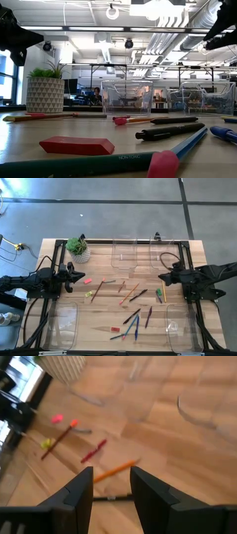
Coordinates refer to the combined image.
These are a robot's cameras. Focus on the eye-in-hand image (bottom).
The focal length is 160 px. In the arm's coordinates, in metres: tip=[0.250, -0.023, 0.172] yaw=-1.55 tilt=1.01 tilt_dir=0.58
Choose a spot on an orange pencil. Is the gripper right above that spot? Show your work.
Orange pencil: pixel (117, 470)
Where the gripper would land: (187, 499)
Offset right in the image ≈ -0.118 m
Offset up in the image ≈ 0.067 m
Image right, in the arm's axes = (cos(yaw), sin(yaw)) = (cos(-1.55), sin(-1.55)) = (0.021, -1.000)
Image up, in the arm's axes = (-sin(yaw), cos(yaw)) = (1.000, 0.021)
Move = offset right × image right + offset up × image up = -0.118 × (0.021, -1.000) + 0.067 × (1.000, 0.021) = (0.065, 0.119) m
Target = tip + move = (0.250, -0.023) + (0.065, 0.119) = (0.315, 0.096) m
Length of the move = √(0.065² + 0.119²) = 0.136 m
Lined up (within 0.02 m)? 0.136 ≥ 0.02, so no
